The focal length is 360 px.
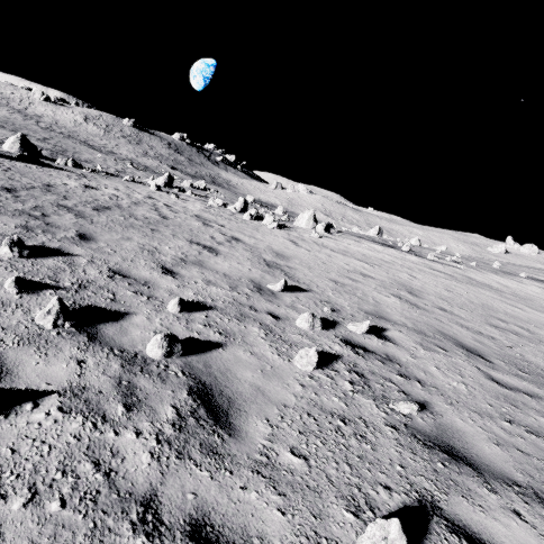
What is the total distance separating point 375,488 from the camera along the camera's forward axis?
10.1ft

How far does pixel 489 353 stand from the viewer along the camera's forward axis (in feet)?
24.7

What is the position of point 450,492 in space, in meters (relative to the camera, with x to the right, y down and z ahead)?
(1.52, 1.90, 3.30)

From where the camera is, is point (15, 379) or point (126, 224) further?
point (126, 224)

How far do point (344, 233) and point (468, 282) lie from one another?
31.4ft

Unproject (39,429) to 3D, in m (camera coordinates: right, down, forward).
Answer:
(-1.70, 1.15, 2.55)

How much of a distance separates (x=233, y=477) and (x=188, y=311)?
2.97m

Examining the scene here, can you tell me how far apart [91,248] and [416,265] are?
13569 mm

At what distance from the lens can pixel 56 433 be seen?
8.43 feet

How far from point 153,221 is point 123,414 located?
31.0ft

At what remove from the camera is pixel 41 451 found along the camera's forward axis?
2.39 m

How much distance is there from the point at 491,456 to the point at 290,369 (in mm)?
2260

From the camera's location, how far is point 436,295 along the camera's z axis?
11.6m

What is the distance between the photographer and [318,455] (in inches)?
127

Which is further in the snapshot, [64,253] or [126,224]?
[126,224]

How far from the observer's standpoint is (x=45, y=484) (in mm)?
2187

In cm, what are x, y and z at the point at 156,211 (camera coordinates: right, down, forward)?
(-461, -240, 1388)

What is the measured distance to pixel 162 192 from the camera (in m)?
23.7

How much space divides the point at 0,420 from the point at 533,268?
2902 centimetres

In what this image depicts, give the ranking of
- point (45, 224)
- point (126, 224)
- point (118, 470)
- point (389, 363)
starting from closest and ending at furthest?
1. point (118, 470)
2. point (389, 363)
3. point (45, 224)
4. point (126, 224)

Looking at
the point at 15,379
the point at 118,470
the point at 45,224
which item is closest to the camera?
the point at 118,470

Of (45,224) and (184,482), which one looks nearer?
(184,482)

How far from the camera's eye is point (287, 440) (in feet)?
10.8
